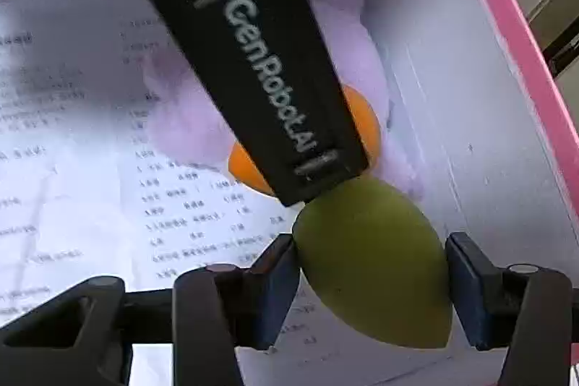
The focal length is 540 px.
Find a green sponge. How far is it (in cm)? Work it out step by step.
Position in the image: (372, 256)
Opposite edges: (323, 301), (439, 240)
Apparent span = sqrt((439 - 323)**2 + (301 - 240)**2) = 131 px
Real span ~ 3.4 cm
Distance = focal length * real span / apparent span = 540 * 3.4 / 131 = 14.0 cm
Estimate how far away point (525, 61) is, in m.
0.171
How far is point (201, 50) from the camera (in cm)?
6.7
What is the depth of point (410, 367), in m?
0.215
